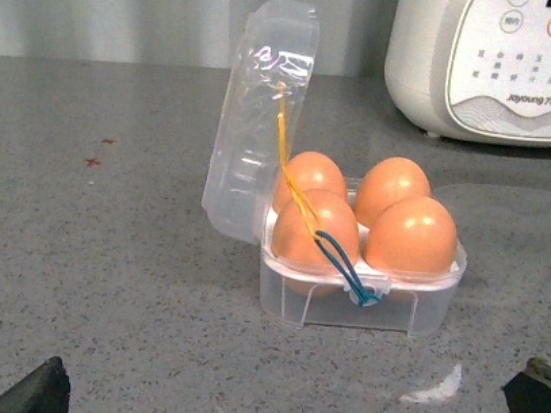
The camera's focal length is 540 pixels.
After a 200 mm push forward along its pointing axis, is the end effector still shy of the egg near (x=413, y=234)? (yes/no) no
After a 70 mm push forward along its pointing axis, is the end effector still shy of the box near (x=272, y=69)? (yes/no) yes
Up or down, in the image from the gripper's camera, to point the fingers at the box near (x=272, y=69)? up
Is the egg near (x=413, y=234) to your left, gripper-wise? (yes/no) no
